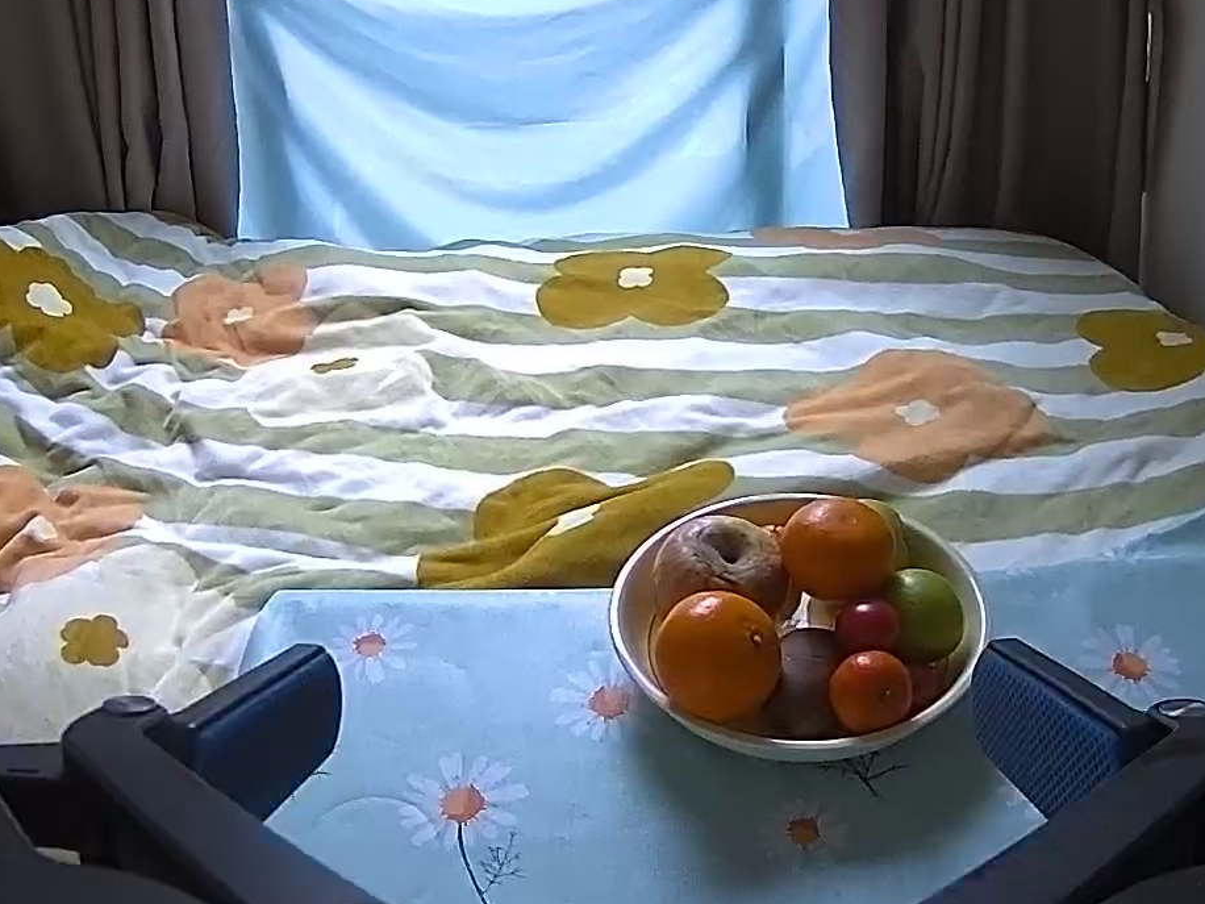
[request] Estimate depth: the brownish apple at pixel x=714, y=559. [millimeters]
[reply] 488 millimeters
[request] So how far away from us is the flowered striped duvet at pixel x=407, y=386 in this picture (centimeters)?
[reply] 116.0 centimeters
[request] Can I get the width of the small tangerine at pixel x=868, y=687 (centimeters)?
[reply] 3.9 centimeters
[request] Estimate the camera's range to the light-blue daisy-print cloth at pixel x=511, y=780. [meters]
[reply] 0.452 meters
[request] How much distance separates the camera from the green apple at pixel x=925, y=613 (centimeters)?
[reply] 47.1 centimeters
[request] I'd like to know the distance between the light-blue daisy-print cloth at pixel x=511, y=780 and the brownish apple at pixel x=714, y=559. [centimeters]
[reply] 14.9 centimeters
